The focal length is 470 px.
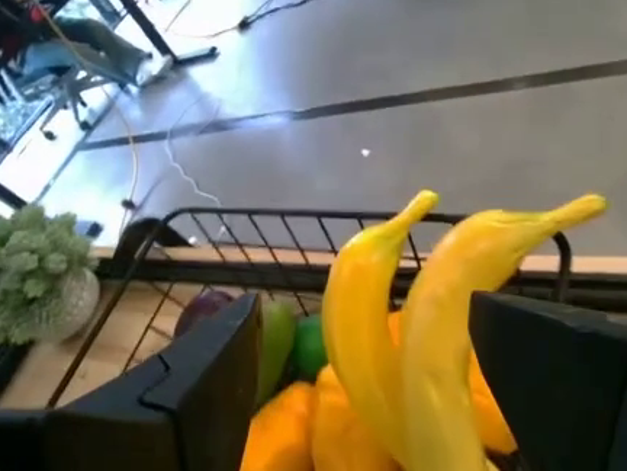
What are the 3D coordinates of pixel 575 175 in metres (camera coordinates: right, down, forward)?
(0.780, -0.179, 1.373)

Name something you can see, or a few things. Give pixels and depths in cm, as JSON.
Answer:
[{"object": "bananas", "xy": [434, 330], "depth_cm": 20.7}]

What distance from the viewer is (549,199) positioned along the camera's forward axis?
1.361 m

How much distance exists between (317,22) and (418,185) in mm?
1504

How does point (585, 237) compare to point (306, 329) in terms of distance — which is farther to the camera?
point (585, 237)

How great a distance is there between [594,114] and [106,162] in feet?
8.021

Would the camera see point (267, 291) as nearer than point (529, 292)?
No

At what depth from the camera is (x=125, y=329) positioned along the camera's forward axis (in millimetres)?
508

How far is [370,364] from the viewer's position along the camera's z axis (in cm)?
23.9

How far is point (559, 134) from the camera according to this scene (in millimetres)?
1487

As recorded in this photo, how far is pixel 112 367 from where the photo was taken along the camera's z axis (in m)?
0.481

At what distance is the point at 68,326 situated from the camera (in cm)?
50.4

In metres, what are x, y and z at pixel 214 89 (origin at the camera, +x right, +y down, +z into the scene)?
(-0.569, -0.837, 2.702)

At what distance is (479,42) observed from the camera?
193.9 centimetres

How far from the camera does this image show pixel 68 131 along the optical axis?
3.165 m

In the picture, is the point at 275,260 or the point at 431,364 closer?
the point at 431,364

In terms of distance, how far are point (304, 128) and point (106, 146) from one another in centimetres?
142.1

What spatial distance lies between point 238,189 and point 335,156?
451mm
